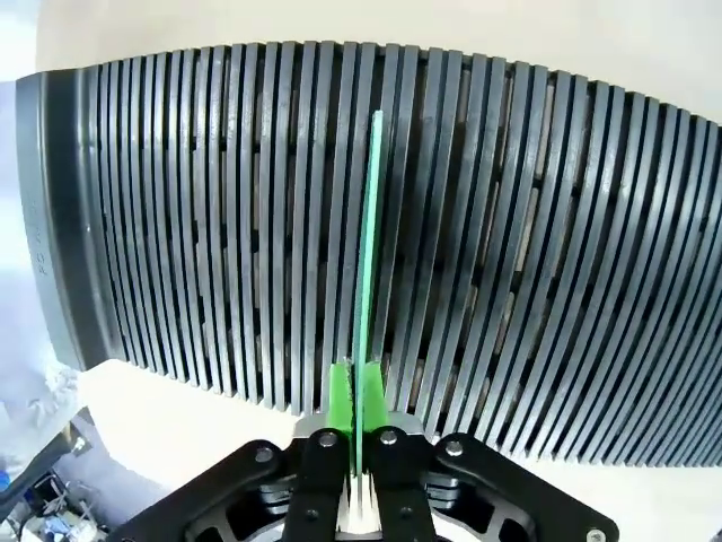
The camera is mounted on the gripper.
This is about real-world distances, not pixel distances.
point (411, 23) ↔ point (560, 215) distance = 98 mm
point (587, 439) range from camera = 179 mm
estimated depth of point (298, 344) = 190 mm
point (560, 215) depth estimate = 141 mm
camera range gap point (257, 296) over point (411, 23) = 42 mm
